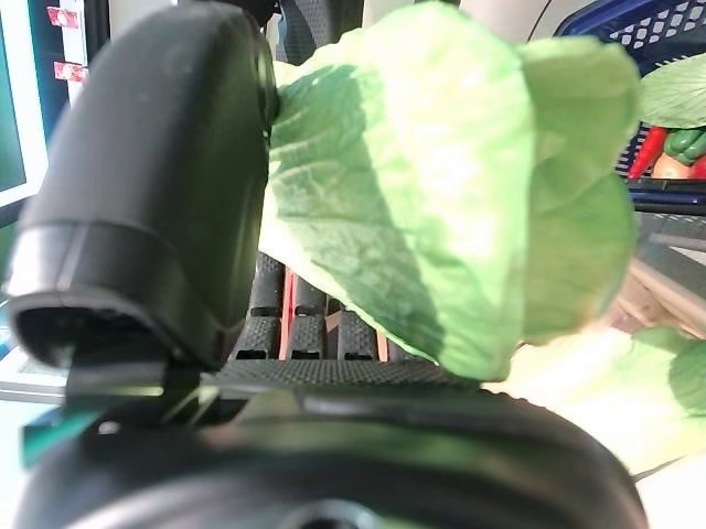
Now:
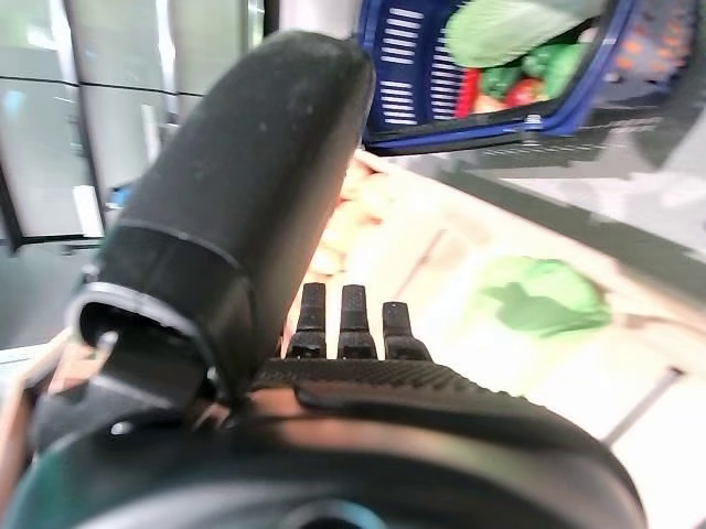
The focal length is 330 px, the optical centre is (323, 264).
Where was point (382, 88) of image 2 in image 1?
hidden
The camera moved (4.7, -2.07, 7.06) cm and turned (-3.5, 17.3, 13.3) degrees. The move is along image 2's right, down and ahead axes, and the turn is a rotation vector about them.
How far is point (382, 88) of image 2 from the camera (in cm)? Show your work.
Same point in image 1: hidden, so can't triangulate
Depth ≈ 65.6 cm
